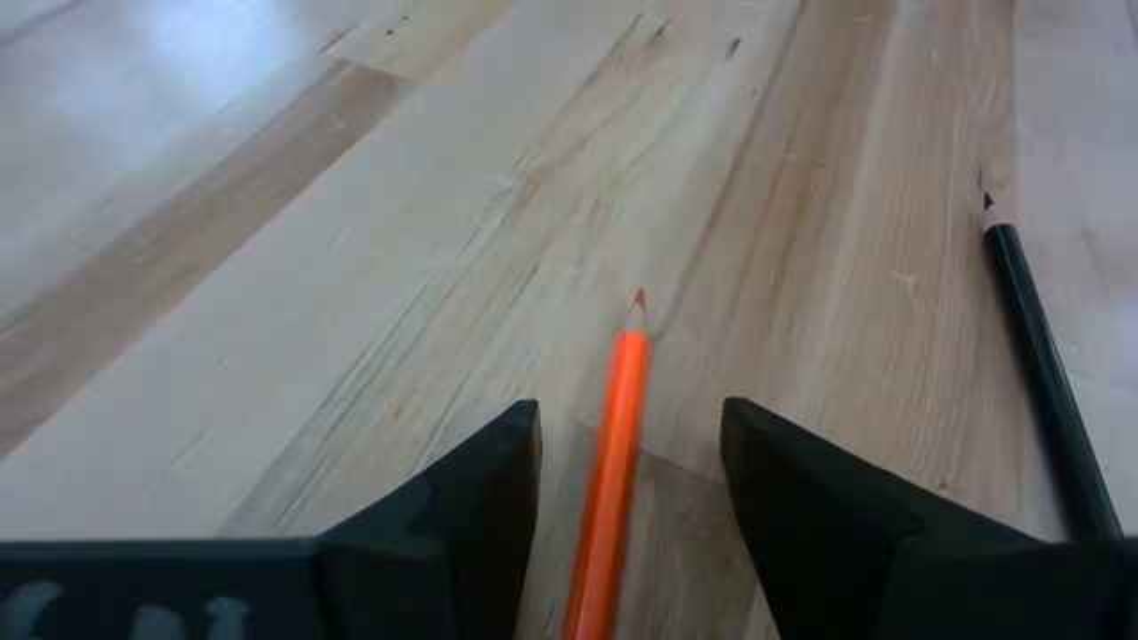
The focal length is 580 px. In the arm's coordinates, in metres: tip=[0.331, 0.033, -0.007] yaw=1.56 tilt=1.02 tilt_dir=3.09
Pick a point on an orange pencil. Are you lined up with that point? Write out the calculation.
Orange pencil: at (626, 402)
Where the gripper would land if lowered straight down: (627, 427)
Error right in the picture ≈ 0.000 m
Error up in the picture ≈ 0.005 m
Picture right, in the arm's axes = (cos(yaw), sin(yaw)) = (cos(1.56), sin(1.56)) = (0.011, 1.000)
Picture up, in the arm's axes = (-sin(yaw), cos(yaw)) = (-1.000, 0.011)
Move = error right × picture right + error up × picture up = 0.000 × (0.011, 1.000) + 0.005 × (-1.000, 0.011) = (-0.005, 0.000) m
Target = tip + move = (0.331, 0.033) + (-0.005, 0.000) = (0.326, 0.033) m
Length of the move = √((-0.005)² + 0.000²) = 0.005 m
Lined up (within 0.02 m)? 0.005 < 0.02, so yes
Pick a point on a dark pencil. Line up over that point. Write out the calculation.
Dark pencil: at (1089, 509)
Where the gripper would land if lowered straight down: (627, 427)
Error right in the picture ≈ 0.085 m
Error up in the picture ≈ -0.014 m
Picture right, in the arm's axes = (cos(yaw), sin(yaw)) = (cos(1.56), sin(1.56)) = (0.011, 1.000)
Picture up, in the arm's axes = (-sin(yaw), cos(yaw)) = (-1.000, 0.011)
Move = error right × picture right + error up × picture up = 0.085 × (0.011, 1.000) + (-0.014) × (-1.000, 0.011) = (0.015, 0.085) m
Target = tip + move = (0.331, 0.033) + (0.015, 0.085) = (0.346, 0.118) m
Length of the move = √(0.015² + 0.085²) = 0.086 m
Lined up to begin with (within 0.02 m)? 0.086 ≥ 0.02, so no
